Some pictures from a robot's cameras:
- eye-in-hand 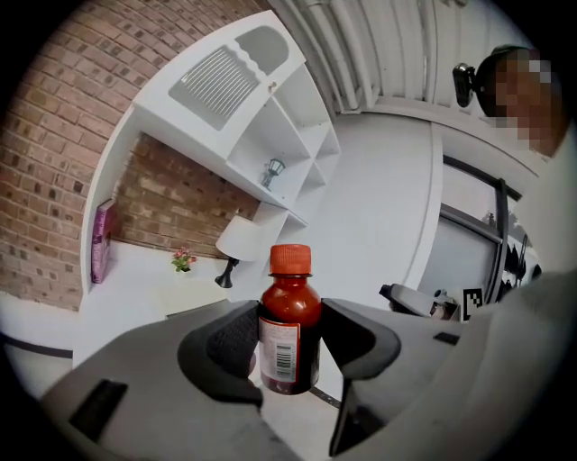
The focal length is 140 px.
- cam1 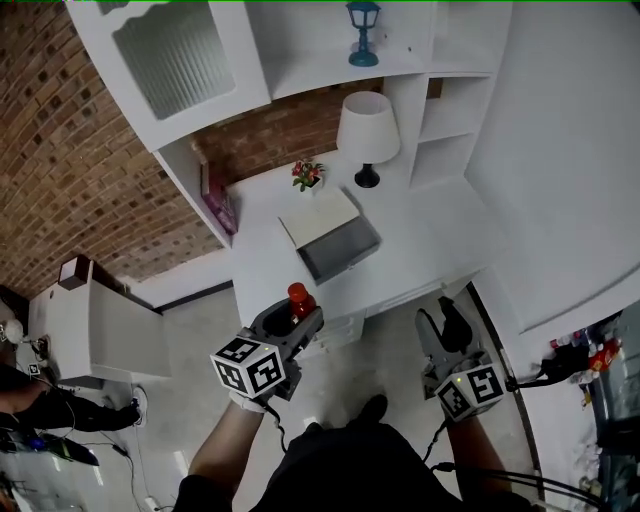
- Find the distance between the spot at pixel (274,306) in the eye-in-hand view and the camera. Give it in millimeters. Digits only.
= 77
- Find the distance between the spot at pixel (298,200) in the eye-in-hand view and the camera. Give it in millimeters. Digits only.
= 1029
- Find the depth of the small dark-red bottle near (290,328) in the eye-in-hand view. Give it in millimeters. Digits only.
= 70
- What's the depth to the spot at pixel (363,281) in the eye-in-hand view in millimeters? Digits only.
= 832
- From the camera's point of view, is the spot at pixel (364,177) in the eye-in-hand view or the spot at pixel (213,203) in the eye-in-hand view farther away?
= spot at pixel (364,177) in the eye-in-hand view
